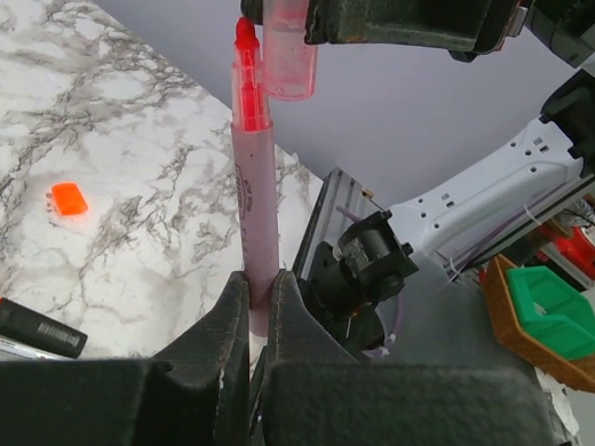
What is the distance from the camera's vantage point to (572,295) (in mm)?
877

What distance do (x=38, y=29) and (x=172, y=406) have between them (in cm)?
69.7

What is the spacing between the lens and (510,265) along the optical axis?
34.71 inches

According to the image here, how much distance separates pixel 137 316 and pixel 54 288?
0.256 feet

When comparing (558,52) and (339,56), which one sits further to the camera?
(339,56)

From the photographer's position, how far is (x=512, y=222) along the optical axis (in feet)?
2.604

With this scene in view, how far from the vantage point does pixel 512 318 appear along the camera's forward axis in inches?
30.03

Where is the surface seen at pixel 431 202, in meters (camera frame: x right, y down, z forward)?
(0.146, -0.022, 0.492)

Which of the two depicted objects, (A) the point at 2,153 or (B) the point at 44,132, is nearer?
(A) the point at 2,153

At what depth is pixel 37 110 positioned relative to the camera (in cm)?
50.2

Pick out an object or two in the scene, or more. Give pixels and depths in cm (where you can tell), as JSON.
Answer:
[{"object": "table", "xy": [54, 94], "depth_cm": 53.3}, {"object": "orange marker", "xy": [25, 326], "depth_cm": 34.4}, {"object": "pink pen", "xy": [256, 191], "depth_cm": 12.4}, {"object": "pale pink cap", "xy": [290, 54]}]

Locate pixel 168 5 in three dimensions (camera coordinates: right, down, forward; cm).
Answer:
(-21.0, -35.5, 72.2)

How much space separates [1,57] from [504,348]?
89.0 cm

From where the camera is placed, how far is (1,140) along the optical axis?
0.450 m

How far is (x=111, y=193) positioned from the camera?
495 millimetres

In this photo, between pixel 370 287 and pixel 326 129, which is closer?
pixel 370 287

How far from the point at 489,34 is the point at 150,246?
16.32 inches

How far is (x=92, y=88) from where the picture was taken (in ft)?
1.902
